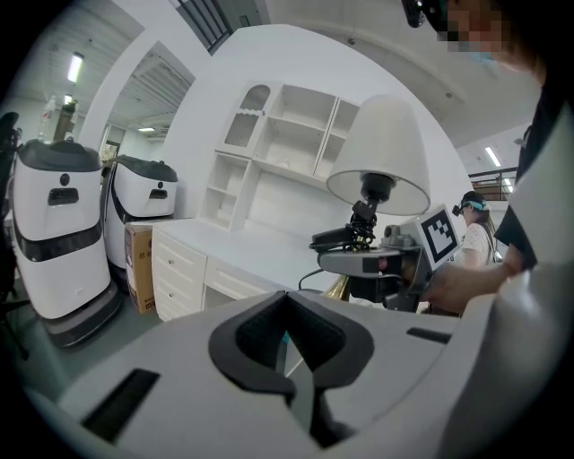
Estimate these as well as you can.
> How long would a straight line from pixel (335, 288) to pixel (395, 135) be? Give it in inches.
~8.8 in.
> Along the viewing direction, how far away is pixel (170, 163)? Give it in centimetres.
~109.2 cm.
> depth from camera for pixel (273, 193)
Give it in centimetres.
~105.3 cm.
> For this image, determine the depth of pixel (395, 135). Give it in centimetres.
~11.9 cm.
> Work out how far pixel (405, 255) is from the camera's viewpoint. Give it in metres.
~0.140 m.
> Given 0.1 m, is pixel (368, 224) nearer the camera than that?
No.
